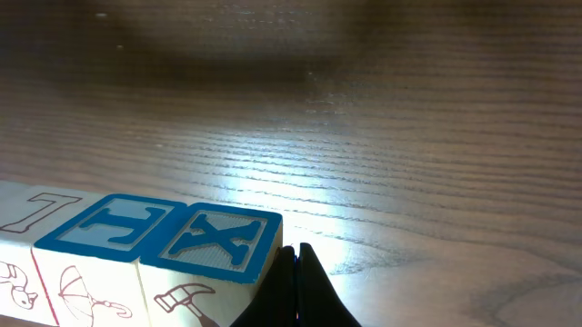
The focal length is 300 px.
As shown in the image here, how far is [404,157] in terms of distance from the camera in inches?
6.24

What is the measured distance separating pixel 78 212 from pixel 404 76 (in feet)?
0.495

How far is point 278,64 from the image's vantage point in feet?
0.507

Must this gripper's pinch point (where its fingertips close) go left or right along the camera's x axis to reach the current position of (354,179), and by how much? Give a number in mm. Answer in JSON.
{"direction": "right", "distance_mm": 37}

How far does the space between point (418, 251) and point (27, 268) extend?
0.180 metres

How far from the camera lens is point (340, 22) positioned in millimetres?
143

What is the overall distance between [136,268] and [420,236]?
150mm

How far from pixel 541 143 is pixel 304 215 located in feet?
0.420

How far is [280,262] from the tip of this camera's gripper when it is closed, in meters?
0.017

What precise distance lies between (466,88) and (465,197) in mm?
59

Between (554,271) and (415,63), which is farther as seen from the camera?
(554,271)

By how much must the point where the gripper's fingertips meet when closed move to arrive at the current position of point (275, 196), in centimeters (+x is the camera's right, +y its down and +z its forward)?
(-0.8, -1.4, 8.4)

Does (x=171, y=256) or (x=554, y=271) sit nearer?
(x=171, y=256)

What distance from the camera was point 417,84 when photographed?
14.6 cm

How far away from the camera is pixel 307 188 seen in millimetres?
173

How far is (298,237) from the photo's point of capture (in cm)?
18.5

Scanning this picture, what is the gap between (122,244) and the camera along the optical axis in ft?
0.290

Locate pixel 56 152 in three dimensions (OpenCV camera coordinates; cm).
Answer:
(-15.6, -0.7, 19.6)

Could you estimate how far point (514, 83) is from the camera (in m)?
0.139

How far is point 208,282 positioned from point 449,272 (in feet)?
0.512

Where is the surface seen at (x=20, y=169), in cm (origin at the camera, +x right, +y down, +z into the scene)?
(-18.9, 0.5, 20.7)

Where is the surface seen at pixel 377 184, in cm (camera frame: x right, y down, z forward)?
(5.0, 1.3, 16.6)

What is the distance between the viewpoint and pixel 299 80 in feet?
0.509

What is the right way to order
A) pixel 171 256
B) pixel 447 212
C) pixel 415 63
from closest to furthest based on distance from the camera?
1. pixel 171 256
2. pixel 415 63
3. pixel 447 212

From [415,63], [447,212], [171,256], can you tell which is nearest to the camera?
[171,256]

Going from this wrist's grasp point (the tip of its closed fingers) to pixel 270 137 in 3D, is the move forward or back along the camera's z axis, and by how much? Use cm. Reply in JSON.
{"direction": "forward", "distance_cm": 7.3}

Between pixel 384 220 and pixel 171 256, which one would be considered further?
pixel 384 220
